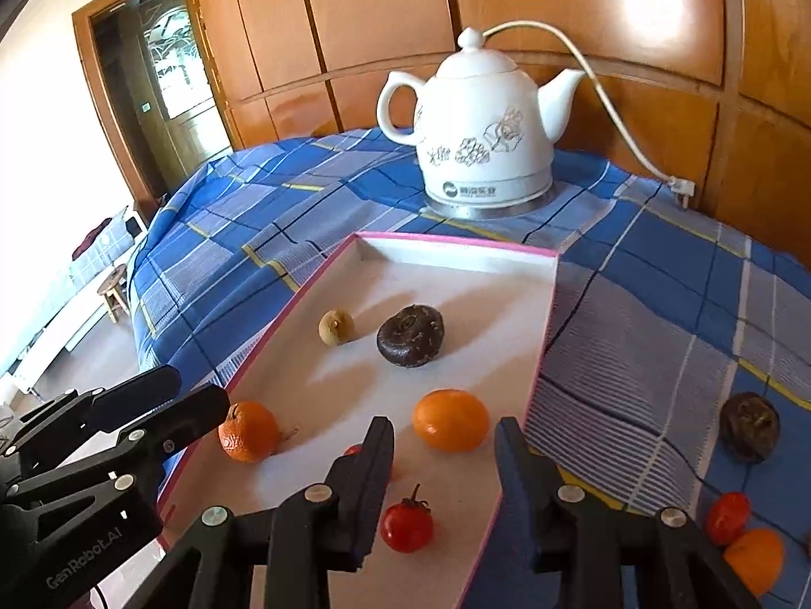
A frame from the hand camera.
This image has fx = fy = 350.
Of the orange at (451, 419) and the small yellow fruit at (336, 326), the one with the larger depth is the small yellow fruit.
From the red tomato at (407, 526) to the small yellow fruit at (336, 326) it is 0.147 m.
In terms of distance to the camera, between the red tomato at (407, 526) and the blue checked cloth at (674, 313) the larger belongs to the blue checked cloth.
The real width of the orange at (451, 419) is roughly 0.041 m.
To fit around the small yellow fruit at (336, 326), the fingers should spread 0.026 m.
